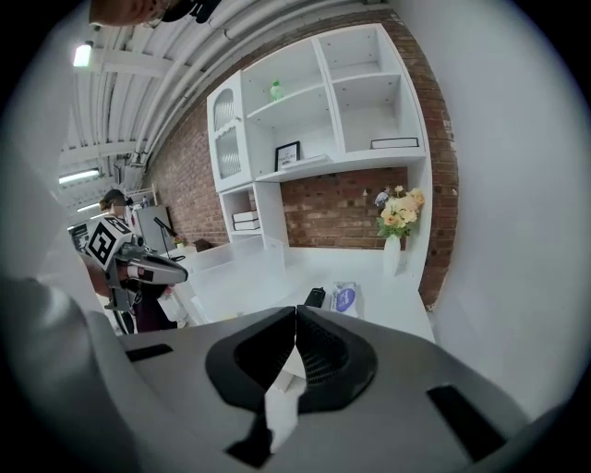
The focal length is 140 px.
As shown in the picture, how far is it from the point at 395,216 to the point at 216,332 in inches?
22.33

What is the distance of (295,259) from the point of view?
92.5 centimetres

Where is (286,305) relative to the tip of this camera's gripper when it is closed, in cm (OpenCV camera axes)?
(-3.0, 21.6, 41.5)

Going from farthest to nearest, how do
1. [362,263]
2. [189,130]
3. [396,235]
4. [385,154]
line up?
[189,130] > [362,263] > [396,235] > [385,154]

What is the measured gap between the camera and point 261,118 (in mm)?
562

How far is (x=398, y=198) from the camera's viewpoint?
468 mm

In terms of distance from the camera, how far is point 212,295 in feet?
1.376

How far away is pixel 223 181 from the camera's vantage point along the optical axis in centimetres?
68.9

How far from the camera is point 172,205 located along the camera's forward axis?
181.4 centimetres

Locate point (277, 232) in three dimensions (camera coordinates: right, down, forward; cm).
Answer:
(-10.7, -3.0, 80.4)

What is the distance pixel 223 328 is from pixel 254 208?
1.027 m

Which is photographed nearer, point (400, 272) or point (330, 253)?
point (400, 272)

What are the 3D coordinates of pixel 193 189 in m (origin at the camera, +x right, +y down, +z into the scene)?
(-1.217, -0.567, 1.396)

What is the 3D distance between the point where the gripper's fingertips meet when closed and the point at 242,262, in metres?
0.378

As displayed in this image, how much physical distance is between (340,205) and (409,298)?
1.913ft

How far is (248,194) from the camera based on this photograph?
3.085 feet

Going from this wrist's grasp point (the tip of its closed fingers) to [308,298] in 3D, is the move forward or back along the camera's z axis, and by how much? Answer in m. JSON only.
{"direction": "forward", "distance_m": 0.367}

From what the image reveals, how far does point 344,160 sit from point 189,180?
5.891ft

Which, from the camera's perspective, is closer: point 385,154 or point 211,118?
point 385,154

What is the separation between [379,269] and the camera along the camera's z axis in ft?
2.120

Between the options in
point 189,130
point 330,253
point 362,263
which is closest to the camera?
point 362,263

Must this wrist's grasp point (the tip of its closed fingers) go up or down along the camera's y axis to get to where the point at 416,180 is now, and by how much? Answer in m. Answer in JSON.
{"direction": "up", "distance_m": 0.279}

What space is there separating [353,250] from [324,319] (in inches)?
29.00

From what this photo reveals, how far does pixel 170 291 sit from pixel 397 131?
0.987 meters

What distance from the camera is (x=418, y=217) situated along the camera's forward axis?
17.31 inches

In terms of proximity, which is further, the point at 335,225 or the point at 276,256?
the point at 335,225

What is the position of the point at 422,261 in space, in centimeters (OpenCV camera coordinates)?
(47.8, 9.2, 41.8)
